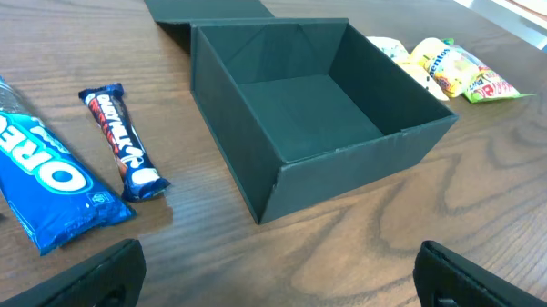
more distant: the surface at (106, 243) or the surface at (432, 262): the surface at (106, 243)
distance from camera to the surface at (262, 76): 0.365 m
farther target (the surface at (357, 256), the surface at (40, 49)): the surface at (40, 49)
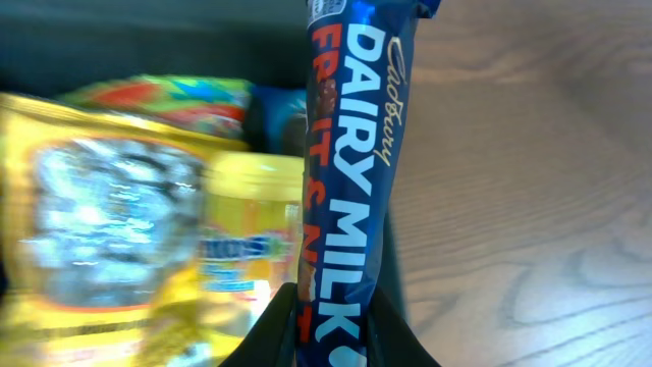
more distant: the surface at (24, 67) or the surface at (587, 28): the surface at (587, 28)
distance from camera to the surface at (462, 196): 0.289 m
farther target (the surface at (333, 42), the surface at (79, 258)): the surface at (79, 258)
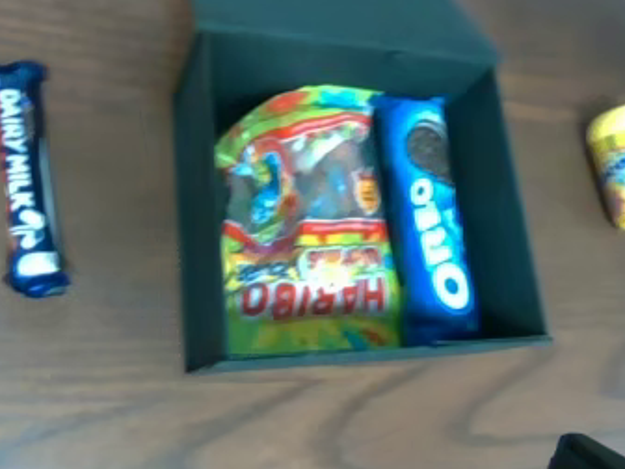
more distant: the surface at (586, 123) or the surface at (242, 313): the surface at (586, 123)
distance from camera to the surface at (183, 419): 0.340 m
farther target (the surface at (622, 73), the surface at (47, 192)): the surface at (622, 73)
